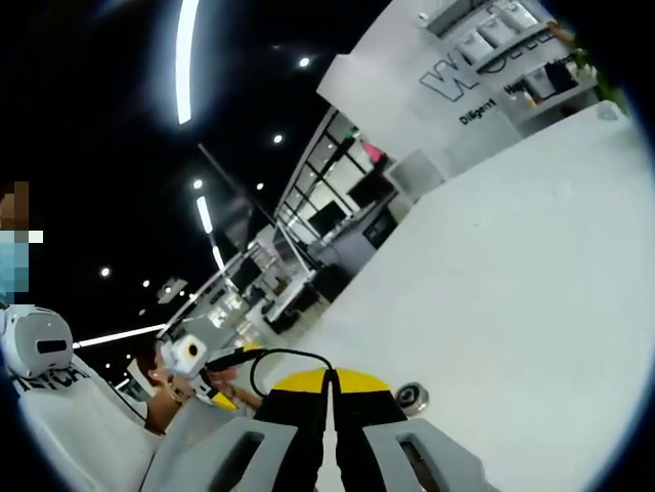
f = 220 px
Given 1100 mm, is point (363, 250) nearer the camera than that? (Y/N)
N.
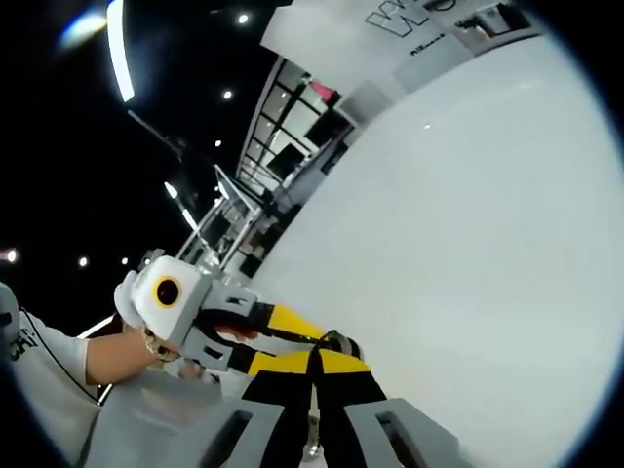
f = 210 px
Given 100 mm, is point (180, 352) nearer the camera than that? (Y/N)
N.
